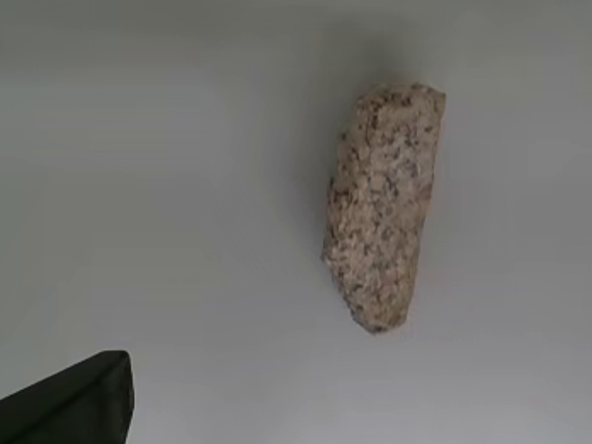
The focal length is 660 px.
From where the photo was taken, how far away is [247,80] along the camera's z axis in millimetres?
184

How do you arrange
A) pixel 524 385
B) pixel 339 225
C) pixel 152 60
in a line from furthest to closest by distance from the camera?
pixel 524 385 > pixel 152 60 > pixel 339 225

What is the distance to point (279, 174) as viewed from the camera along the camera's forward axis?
0.189 m

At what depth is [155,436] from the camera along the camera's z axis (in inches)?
7.81

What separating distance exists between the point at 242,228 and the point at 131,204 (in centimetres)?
3.1

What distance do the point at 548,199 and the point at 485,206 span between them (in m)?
0.020

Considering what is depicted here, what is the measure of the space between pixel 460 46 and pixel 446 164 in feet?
0.108

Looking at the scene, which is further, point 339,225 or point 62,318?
point 62,318

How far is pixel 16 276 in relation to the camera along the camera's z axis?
0.616 feet

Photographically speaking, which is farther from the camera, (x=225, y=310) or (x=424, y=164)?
(x=225, y=310)

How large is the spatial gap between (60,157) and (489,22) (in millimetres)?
124

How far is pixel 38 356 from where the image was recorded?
192 millimetres

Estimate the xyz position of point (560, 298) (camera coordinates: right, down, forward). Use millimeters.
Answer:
(82, 24, 202)

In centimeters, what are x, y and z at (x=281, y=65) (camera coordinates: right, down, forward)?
(-0.4, -4.2, 18.4)

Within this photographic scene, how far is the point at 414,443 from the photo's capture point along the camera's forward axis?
206mm

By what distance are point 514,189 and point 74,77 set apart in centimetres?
12.8

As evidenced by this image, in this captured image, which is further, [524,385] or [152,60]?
[524,385]

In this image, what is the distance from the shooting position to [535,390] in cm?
20.7

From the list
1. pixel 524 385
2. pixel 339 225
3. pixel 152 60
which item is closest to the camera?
pixel 339 225

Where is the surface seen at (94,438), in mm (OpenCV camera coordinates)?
(-28, 30, 91)

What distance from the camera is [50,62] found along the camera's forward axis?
180 mm

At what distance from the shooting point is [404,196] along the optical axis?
0.165 meters
